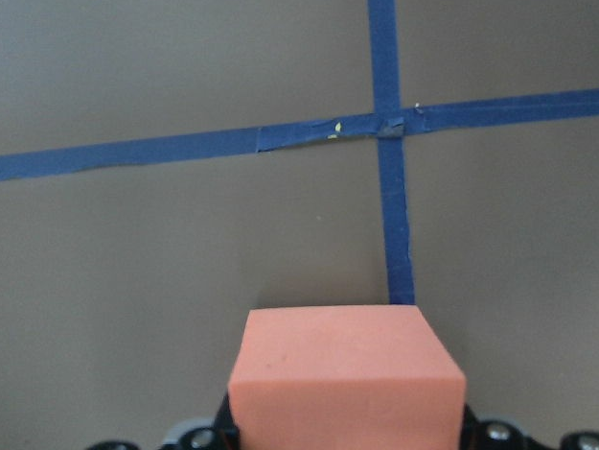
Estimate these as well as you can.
### Depth of point (249, 35) from the viewer, in centimetres? Return JSON.
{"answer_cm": 17.0}

### camera to point (258, 252) distance pls
[centimetres] Return JSON.
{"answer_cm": 17.3}

### Depth reading at point (214, 335), in centimetres? Return JSON.
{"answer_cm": 17.5}

### depth of point (544, 29)
[centimetres] Return JSON.
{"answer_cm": 16.4}

### I'd like the distance from the camera to point (591, 275). [centimetres] Return JSON.
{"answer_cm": 16.7}

### Would you say point (42, 301) sits under 9 cm away from the camera? Return JSON.
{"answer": false}

### Does point (3, 117) lie beyond 8 cm of the camera? Return JSON.
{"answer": true}

